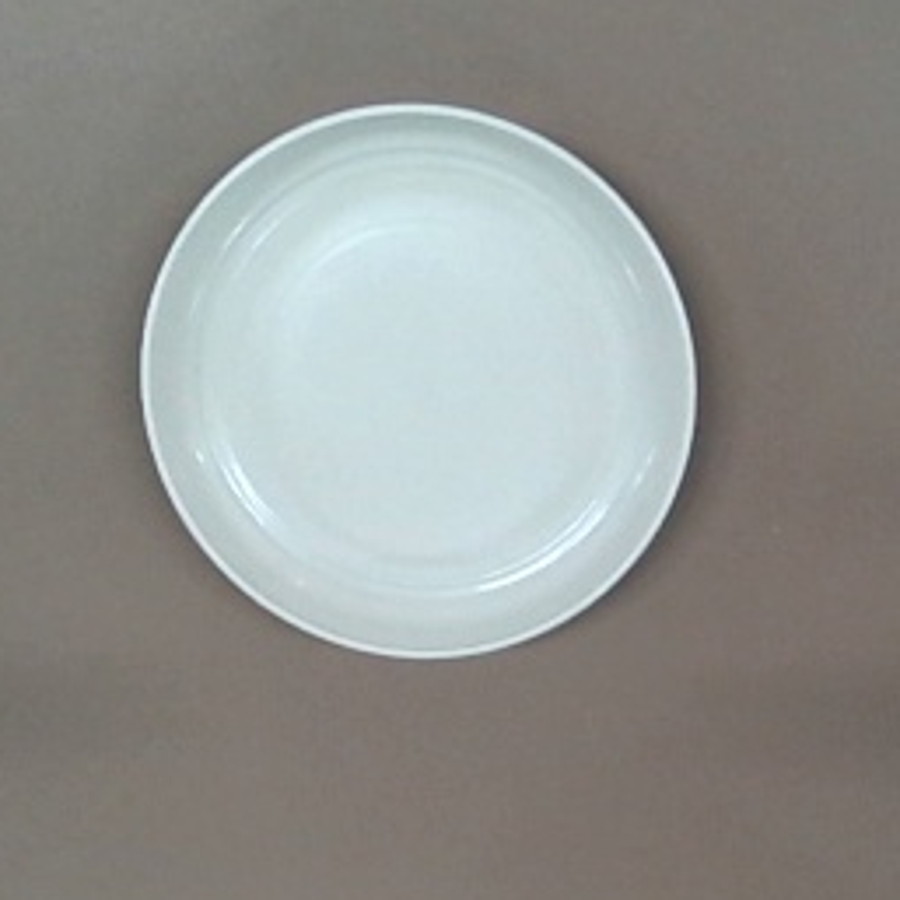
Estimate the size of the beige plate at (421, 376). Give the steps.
Real size ≈ 19.8 cm
Opposite edges: (141, 381), (695, 381)
Size in the image = 695 - 141 = 554 px
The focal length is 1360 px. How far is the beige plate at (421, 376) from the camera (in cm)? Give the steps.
Depth = focal length × real size / size in the image = 1360 × 19.8 / 554 = 48.6 cm
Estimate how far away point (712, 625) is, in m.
0.536
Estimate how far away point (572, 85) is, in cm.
47.1
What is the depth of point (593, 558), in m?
0.512
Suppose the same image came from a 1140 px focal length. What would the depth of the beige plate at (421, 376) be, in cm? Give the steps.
Depth = focal length × real size / size in the image = 1140 × 19.8 / 554 = 40.7 cm
